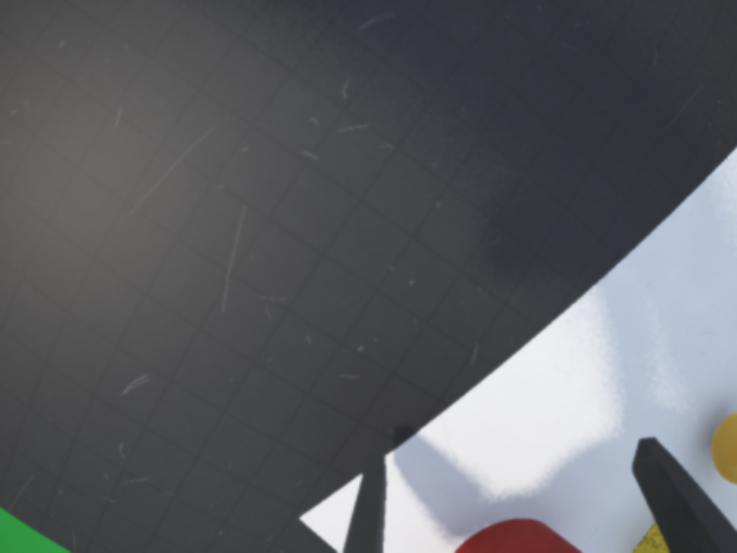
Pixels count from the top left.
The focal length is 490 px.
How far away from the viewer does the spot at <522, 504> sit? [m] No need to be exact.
0.19m

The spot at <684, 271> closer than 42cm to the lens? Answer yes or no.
Yes

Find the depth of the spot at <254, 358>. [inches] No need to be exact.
6in

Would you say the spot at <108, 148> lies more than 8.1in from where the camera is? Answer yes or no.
No

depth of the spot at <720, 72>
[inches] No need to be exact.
7in

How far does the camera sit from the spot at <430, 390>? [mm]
178mm

